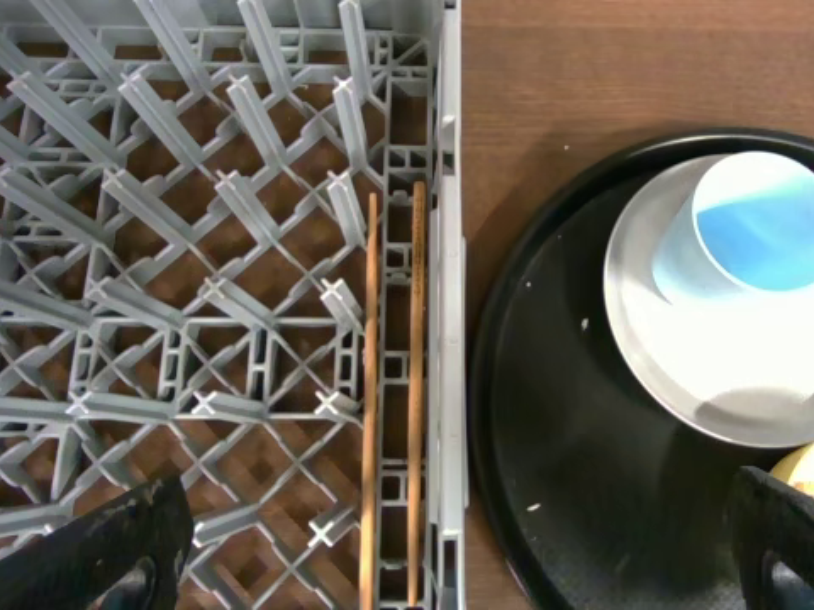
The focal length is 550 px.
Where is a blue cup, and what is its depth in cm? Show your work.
Pixel: (750, 246)
Edge pixels: (742, 153), (750, 298)
Span in the image = sqrt((750 - 742)**2 + (298 - 153)**2) = 145 px
True span ~ 7.5 cm
Distance = focal length * true span / span in the image = 550 * 7.5 / 145 = 28.4 cm
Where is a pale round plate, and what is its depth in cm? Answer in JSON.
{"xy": [769, 375], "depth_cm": 34.3}
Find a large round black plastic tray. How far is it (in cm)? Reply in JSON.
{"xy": [602, 480], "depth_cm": 32.4}
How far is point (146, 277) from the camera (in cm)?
33.0
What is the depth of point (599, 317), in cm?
34.8
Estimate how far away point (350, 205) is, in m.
0.28
